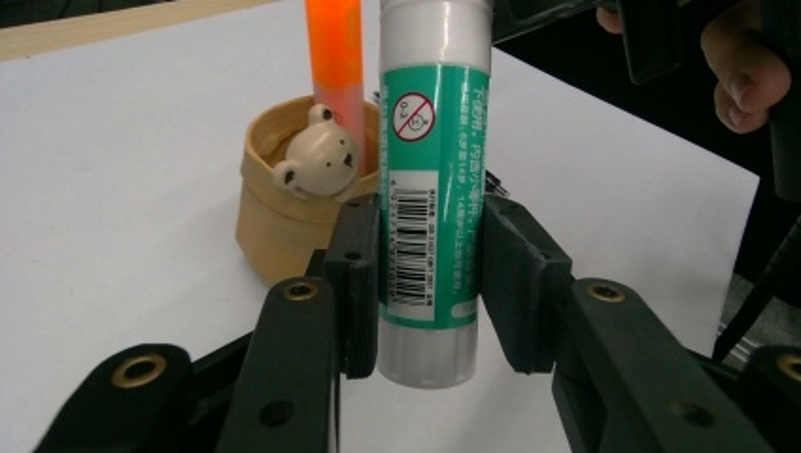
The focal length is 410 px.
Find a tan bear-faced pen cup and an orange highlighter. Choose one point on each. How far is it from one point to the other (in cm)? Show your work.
Tan bear-faced pen cup: pixel (288, 219), depth ≈ 17.6 cm
Orange highlighter: pixel (340, 25), depth ≈ 17.8 cm
Gap across the image ≈ 8.8 cm
Depth gap = 17.8 - 17.6 = 0.2 cm
Distance = √(gap across the image² + depth gap²) = √(8.8² + 0.2²) = 8.8 cm
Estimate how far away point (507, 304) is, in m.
0.079
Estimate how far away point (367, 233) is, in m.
0.080
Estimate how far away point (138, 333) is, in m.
0.191
